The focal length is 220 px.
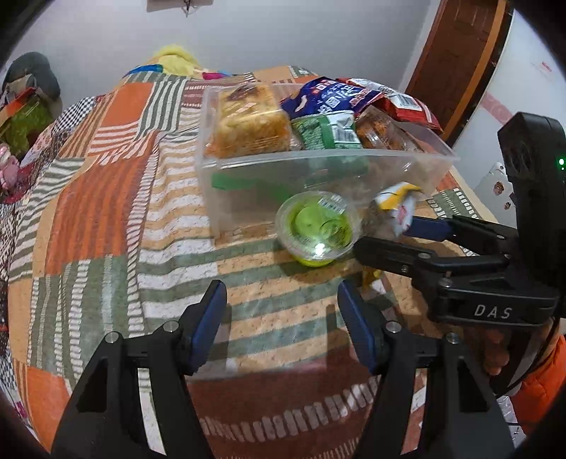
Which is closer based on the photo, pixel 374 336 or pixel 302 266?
pixel 374 336

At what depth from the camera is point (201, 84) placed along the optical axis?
1.431 feet

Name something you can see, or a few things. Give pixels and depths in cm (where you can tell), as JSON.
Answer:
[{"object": "patchwork bedspread", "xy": [105, 211], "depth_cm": 18.2}, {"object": "brown door", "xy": [456, 53]}, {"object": "green pack", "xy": [325, 132], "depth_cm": 15.8}, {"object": "blue pack", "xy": [328, 96], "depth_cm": 17.9}, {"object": "green jelly cup", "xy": [314, 227], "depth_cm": 14.3}, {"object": "red pack", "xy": [399, 105], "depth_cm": 16.0}]

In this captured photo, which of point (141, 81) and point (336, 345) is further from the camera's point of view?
point (141, 81)

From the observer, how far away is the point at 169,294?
0.478 ft

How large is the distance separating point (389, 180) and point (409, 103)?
86 millimetres

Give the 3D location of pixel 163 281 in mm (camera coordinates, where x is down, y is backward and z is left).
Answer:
(43, -151, 96)

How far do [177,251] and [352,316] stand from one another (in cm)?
14.2

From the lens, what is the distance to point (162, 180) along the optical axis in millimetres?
216

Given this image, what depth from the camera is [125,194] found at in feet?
0.652

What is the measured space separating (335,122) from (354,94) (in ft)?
0.174

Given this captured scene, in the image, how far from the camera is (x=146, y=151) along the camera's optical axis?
26.2 cm

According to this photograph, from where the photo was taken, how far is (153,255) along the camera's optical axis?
6.44 inches

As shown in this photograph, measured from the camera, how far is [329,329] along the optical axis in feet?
0.439

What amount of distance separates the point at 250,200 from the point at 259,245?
3.8 centimetres

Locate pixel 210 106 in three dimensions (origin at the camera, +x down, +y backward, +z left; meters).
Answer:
(-0.115, -0.173, 0.069)

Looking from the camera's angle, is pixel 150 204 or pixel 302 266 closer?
pixel 302 266

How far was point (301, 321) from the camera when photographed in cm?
13.7
